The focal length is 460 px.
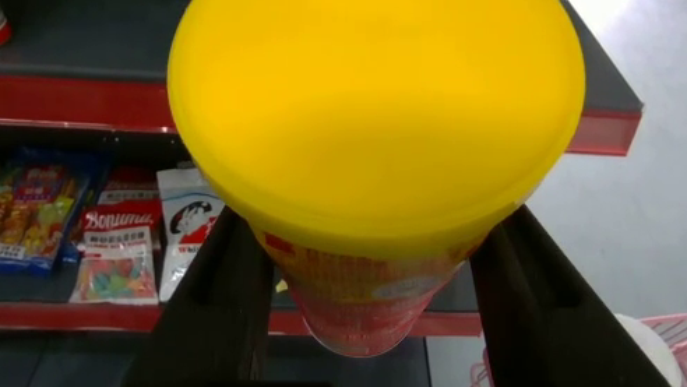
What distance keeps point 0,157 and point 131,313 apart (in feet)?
1.38

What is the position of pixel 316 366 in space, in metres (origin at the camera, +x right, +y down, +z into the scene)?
(-0.060, 0.388, 1.052)

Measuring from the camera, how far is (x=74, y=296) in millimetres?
696

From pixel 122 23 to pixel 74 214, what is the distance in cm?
44.2

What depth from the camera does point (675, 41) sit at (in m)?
2.33

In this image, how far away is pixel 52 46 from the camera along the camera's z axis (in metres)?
0.40

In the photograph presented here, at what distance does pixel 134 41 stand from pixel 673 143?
2.06 m

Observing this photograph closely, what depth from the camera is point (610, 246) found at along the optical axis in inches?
60.29

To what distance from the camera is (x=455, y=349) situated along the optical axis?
1.19 metres

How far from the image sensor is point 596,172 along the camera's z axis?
171.5 centimetres

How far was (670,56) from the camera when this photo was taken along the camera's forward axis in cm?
223.9

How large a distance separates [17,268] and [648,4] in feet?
9.77

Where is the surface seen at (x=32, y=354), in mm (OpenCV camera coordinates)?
(-692, 358, 1035)

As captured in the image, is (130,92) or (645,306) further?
(645,306)

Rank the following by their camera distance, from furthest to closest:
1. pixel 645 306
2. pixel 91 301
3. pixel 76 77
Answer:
1. pixel 645 306
2. pixel 91 301
3. pixel 76 77

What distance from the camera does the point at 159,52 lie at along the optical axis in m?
0.41

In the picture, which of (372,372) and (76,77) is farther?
(372,372)

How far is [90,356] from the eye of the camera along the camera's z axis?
104.1 cm

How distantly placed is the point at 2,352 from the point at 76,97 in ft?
3.12

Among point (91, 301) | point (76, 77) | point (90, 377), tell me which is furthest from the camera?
point (90, 377)

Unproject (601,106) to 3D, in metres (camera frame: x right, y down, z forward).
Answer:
(0.230, -0.077, 0.424)

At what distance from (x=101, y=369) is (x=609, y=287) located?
54.92 inches

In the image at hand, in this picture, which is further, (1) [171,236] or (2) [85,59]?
(1) [171,236]
